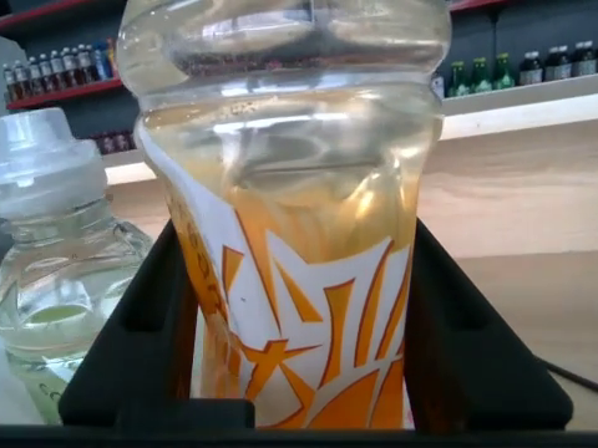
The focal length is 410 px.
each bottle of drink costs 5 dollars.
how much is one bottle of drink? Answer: 5 dollars
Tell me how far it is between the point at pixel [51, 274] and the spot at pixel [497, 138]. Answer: I'd say 43.1 cm.
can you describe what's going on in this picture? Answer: a clear plastic bottle with an orange and white label is right in front of the camera, between two dark gripper fingers. another clear bottle with a white cap stands off to the left. behind them there's a pale wooden surface and shelves lined with small bottles.
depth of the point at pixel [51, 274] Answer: Roughly 12.9 cm from the viewpoint.
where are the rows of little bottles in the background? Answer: they're lined up on shelves along the wall.
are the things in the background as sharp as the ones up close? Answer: no, the background looks a bit soft and blurry.
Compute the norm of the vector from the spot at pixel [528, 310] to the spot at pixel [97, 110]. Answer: Around 215.2 cm.
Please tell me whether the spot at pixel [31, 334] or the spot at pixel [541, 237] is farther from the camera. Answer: The spot at pixel [541, 237], by depth.
